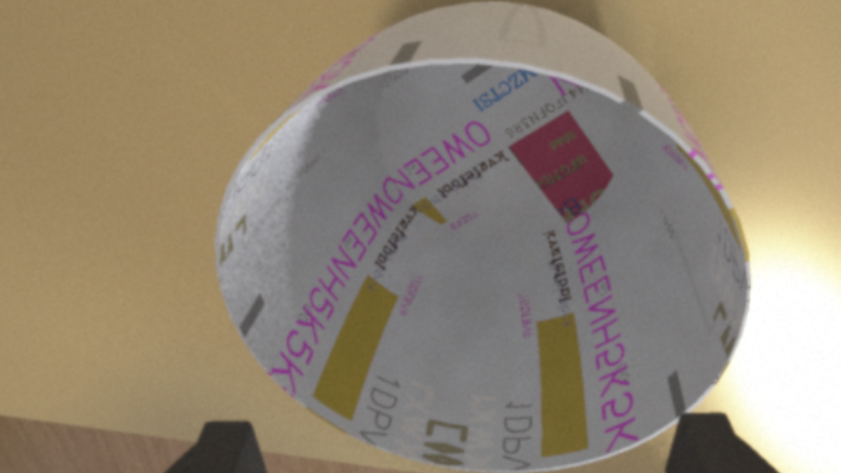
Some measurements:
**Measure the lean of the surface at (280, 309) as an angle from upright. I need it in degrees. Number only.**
1

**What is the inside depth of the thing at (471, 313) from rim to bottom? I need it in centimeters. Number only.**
11.6

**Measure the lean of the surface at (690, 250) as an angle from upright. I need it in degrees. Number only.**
5

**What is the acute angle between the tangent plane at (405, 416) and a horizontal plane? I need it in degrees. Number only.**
89

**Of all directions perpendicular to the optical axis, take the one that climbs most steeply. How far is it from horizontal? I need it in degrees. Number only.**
37

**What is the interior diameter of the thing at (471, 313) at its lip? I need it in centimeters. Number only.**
15.4

